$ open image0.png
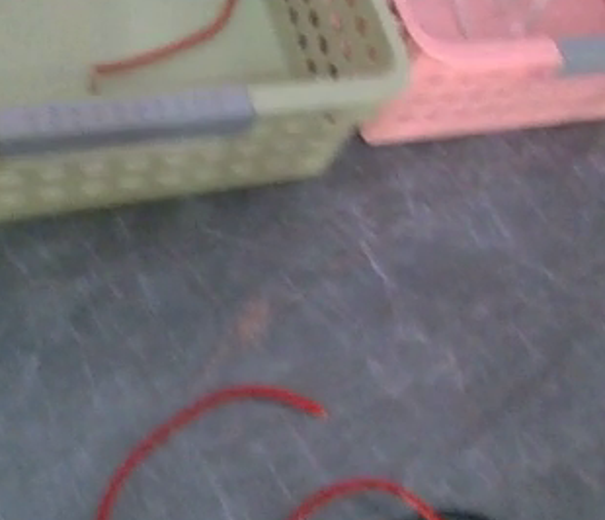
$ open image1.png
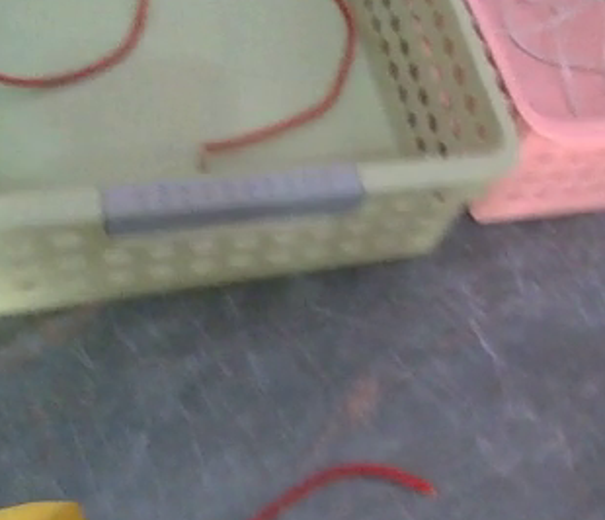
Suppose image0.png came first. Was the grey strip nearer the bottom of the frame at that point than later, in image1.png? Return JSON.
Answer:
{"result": "no"}
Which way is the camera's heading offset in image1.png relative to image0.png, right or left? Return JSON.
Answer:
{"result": "left"}
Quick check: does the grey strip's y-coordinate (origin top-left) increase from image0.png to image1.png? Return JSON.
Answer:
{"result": "yes"}
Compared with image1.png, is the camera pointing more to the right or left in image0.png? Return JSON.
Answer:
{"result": "right"}
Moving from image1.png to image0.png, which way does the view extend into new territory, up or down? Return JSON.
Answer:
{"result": "down"}
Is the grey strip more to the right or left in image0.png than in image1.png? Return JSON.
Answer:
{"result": "left"}
